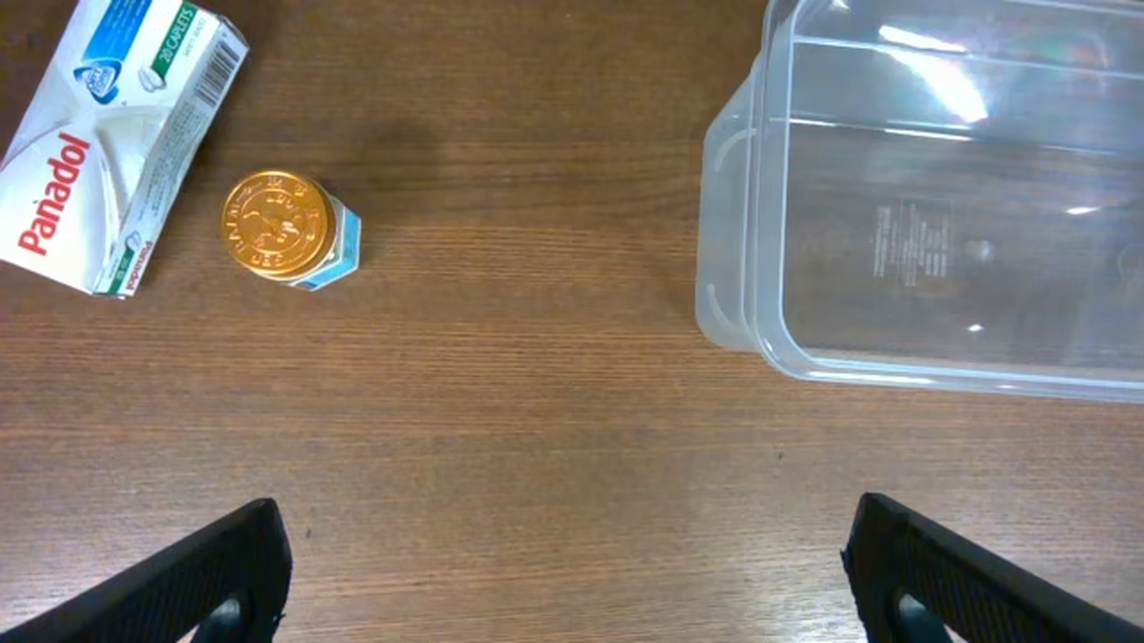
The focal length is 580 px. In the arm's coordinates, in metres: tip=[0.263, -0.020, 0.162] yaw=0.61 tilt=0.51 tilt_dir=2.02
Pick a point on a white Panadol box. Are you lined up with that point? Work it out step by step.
White Panadol box: pixel (149, 54)
Spot straight below the gripper: (536, 415)
Offset right in the picture ≈ -0.157 m
Offset up in the picture ≈ 0.144 m
Picture right, in the arm's axes = (cos(yaw), sin(yaw)) = (cos(0.61), sin(0.61)) = (0.820, 0.573)
Picture up, in the arm's axes = (-sin(yaw), cos(yaw)) = (-0.573, 0.820)
Move = offset right × picture right + offset up × picture up = -0.157 × (0.820, 0.573) + 0.144 × (-0.573, 0.820) = (-0.211, 0.028) m
New position = tip + move = (0.263, -0.020) + (-0.211, 0.028) = (0.052, 0.008) m
Distance to move = √((-0.211)² + 0.028²) = 0.213 m
Lined up (within 0.02 m)? 0.213 ≥ 0.02, so no
